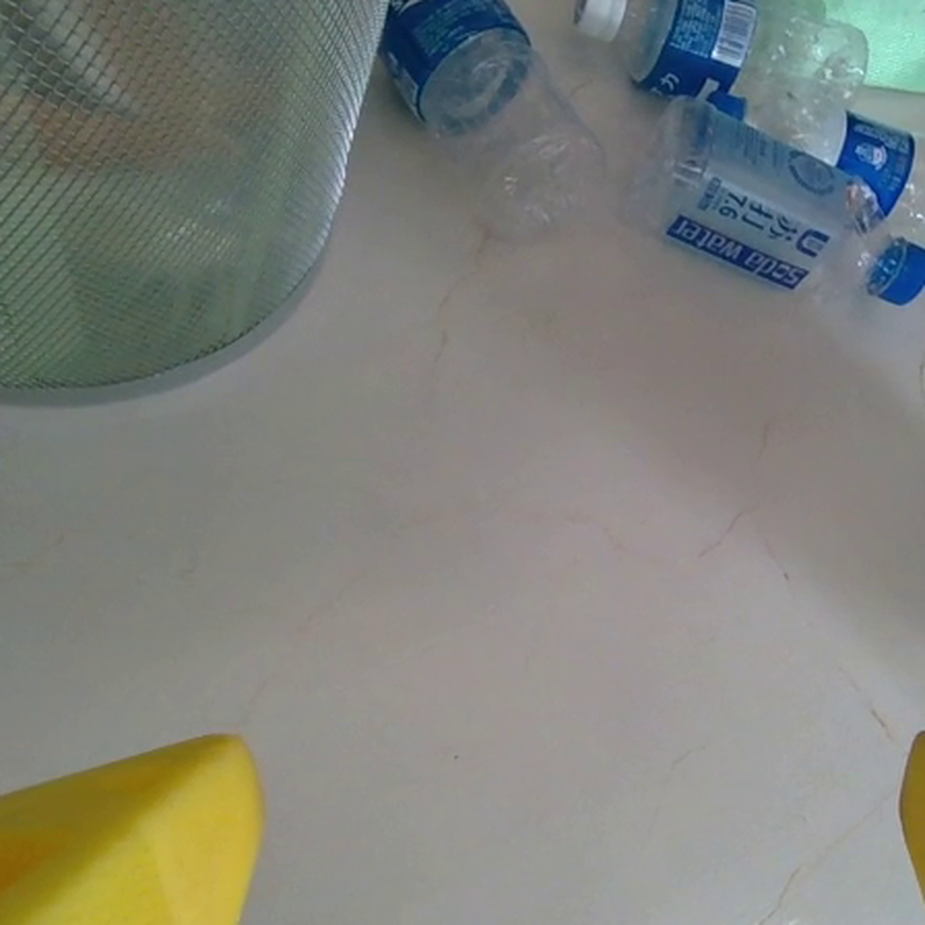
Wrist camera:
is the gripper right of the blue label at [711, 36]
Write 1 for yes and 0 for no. 0
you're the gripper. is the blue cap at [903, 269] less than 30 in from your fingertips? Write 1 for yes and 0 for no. 1
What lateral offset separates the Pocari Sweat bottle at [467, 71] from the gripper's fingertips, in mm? left: 48
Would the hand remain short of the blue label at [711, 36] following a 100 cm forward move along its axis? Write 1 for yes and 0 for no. 0
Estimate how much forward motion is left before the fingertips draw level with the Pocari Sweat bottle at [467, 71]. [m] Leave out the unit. 0.331
